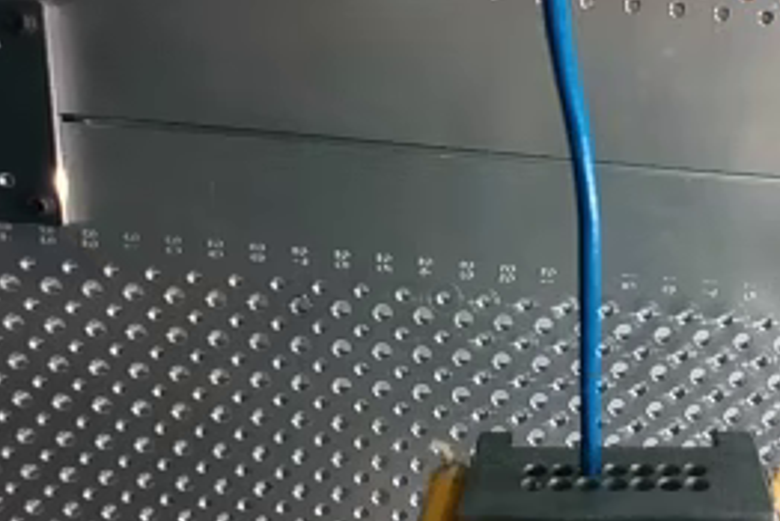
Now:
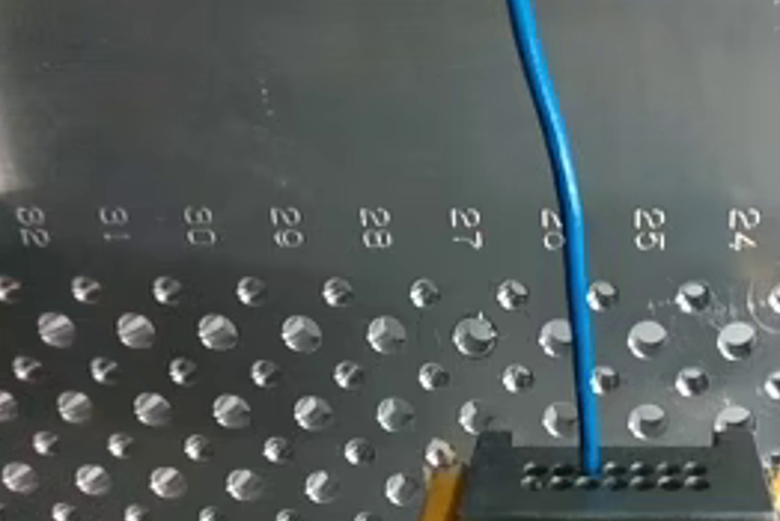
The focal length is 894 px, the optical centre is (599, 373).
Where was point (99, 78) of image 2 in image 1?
[134, 175]
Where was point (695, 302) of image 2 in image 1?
[404, 297]
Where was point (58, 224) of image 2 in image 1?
[102, 238]
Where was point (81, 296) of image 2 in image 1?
[108, 273]
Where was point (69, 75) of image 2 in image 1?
[119, 172]
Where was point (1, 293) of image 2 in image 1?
[66, 268]
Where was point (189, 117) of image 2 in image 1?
[174, 196]
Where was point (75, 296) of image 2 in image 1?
[105, 273]
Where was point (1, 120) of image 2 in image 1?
[81, 188]
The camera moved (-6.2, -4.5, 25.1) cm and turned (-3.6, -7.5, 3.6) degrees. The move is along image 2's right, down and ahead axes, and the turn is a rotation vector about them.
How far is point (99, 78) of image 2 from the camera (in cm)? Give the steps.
In image 1: (134, 175)
Lens distortion: small
Corrected for the turn = (134, 175) rotated by (3.6, 7.5, -3.6) degrees = (256, 153)
Shift in x = 256 - 99 = 157 px
Pixels from centre = 256 - 599 = -343 px
Depth = (focal length * move right - pixels from centre * move ahead) / shift = (894 * (-6.2) - (-343) * 25.1) / 157 = (-5542.8 - (-8609.3)) / 157 = 3066.5 / 157 = 19.5 cm
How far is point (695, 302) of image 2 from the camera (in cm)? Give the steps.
In image 1: (404, 297)
Lens distortion: small
Corrected for the turn = (404, 297) rotated by (3.6, 7.5, -3.6) degrees = (517, 251)
Shift in x = 517 - 695 = -178 px
Pixels from centre = 517 - 599 = -82 px
Depth = (focal length * move right - pixels from centre * move ahead) / shift = (894 * (-6.2) - (-82) * 25.1) / (-178) = (-5542.8 - (-2058.2)) / (-178) = -3484.6 / (-178) = 19.6 cm
